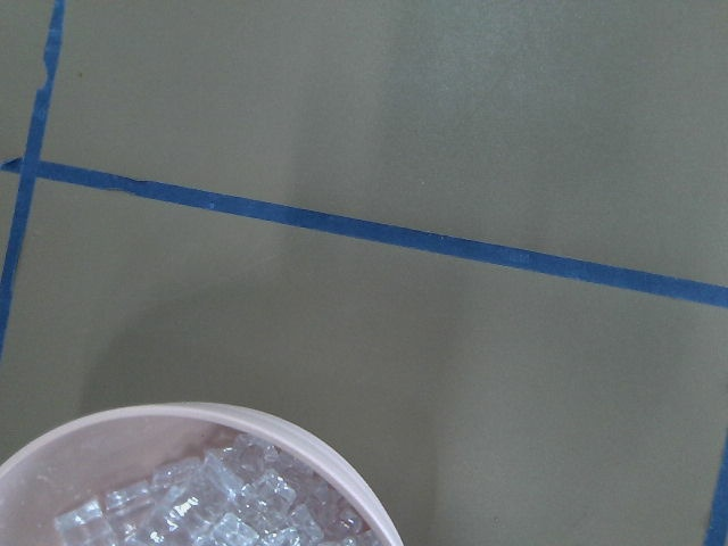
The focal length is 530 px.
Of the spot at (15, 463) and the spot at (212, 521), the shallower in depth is the spot at (15, 463).
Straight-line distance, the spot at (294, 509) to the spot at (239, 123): 20.2 cm.
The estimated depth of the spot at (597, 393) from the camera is 26.8 cm.
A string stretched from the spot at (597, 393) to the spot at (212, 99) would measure 25.9 cm.
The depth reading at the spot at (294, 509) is 25.0 cm.
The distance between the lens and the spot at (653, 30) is 26.7 cm.
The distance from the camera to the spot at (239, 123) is 29.1 cm.
